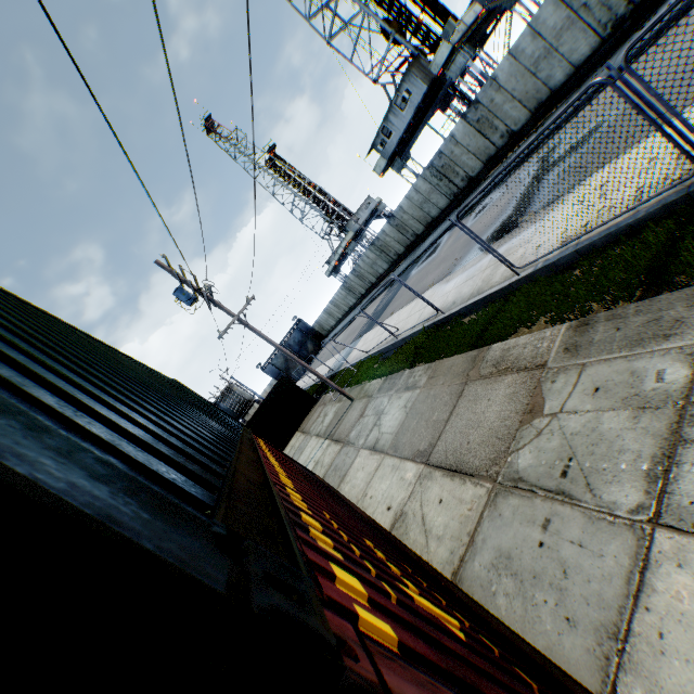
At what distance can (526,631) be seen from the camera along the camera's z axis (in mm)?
3291

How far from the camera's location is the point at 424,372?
9836 mm

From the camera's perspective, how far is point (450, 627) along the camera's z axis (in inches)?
73.4

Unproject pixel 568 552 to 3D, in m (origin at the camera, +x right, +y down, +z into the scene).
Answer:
(2.18, 2.02, 3.41)

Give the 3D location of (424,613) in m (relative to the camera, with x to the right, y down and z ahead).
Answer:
(0.40, 1.37, 1.78)

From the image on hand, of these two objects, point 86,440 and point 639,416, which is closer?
point 86,440

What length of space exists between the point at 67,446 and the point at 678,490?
13.7 ft

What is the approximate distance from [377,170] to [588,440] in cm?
3122

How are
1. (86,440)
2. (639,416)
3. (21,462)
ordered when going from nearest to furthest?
(21,462) < (86,440) < (639,416)

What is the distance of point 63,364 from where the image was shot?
1743mm

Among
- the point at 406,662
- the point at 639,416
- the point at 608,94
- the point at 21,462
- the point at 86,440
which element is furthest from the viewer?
the point at 608,94

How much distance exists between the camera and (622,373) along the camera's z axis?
4.15m

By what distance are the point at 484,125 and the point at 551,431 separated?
66.7 ft

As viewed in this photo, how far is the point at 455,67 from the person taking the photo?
22062 millimetres

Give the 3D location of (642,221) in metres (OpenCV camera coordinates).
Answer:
(4.95, -2.10, 5.81)

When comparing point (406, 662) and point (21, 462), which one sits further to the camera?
point (406, 662)

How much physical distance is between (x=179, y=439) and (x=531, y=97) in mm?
21997

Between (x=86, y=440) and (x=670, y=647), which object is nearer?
(x=86, y=440)

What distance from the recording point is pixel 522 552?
3834 mm

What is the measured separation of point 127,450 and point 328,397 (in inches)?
807

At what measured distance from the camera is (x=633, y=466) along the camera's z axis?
3.38 metres

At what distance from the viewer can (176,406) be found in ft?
10.9

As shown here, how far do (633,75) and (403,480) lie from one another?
722 centimetres
